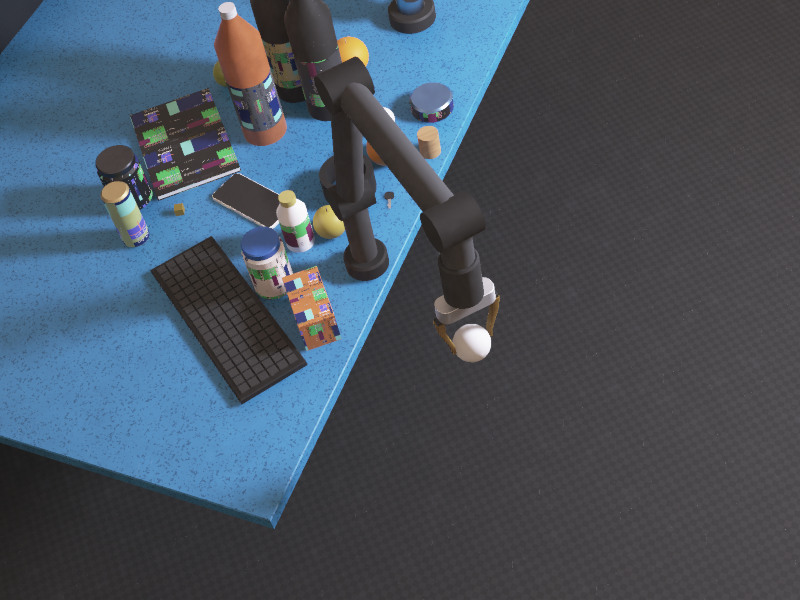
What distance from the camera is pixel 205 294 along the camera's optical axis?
85.25 inches

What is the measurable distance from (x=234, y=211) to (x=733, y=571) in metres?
1.246

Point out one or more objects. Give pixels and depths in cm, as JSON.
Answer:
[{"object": "phone", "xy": [249, 200], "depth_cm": 230.0}, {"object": "bottle", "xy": [294, 222], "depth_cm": 215.0}]

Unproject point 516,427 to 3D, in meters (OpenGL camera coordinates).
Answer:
(0.265, -0.290, -2.754)

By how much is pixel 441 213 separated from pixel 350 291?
60.3 centimetres

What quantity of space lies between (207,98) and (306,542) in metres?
0.978

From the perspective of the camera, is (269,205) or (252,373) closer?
(252,373)

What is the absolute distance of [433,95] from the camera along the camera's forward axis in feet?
7.759

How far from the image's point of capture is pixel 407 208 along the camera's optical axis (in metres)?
2.245

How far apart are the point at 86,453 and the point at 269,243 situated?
465mm

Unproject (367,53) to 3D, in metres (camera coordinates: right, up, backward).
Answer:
(-0.066, 0.499, -2.451)

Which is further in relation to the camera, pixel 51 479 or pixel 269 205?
pixel 51 479

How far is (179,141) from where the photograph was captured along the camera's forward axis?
2.418m

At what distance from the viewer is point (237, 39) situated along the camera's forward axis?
2.198 meters

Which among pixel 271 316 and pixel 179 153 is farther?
pixel 179 153

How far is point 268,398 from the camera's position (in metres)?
2.032

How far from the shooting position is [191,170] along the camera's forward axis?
2.364 metres

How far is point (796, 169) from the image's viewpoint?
3096mm
